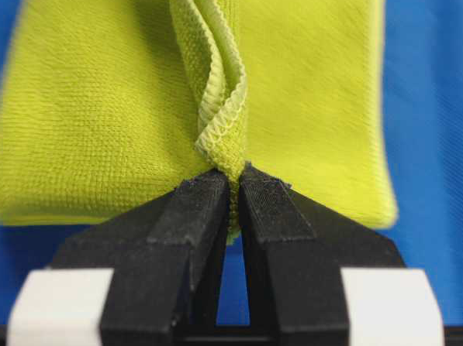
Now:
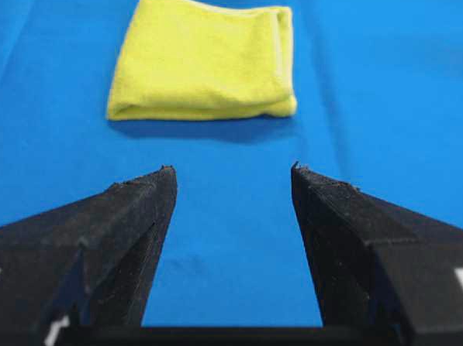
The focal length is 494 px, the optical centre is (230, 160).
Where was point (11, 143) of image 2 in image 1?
out of view
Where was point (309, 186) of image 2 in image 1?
on the gripper
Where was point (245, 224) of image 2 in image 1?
out of view
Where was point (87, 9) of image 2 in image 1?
out of view
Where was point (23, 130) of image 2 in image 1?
out of view
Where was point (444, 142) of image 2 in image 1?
out of view
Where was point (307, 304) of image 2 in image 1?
out of view
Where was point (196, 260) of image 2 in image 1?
out of view
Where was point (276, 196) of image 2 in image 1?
out of view
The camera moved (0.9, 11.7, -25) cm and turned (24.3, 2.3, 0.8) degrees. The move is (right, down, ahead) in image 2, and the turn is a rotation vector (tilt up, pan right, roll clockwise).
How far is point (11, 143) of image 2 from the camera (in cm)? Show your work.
Same point in image 1: out of view, so can't triangulate
Estimated depth ≈ 38.2 cm
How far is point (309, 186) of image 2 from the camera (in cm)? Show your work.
Same point in image 1: it moves with the camera, so can't triangulate
Estimated depth ≈ 13.1 cm
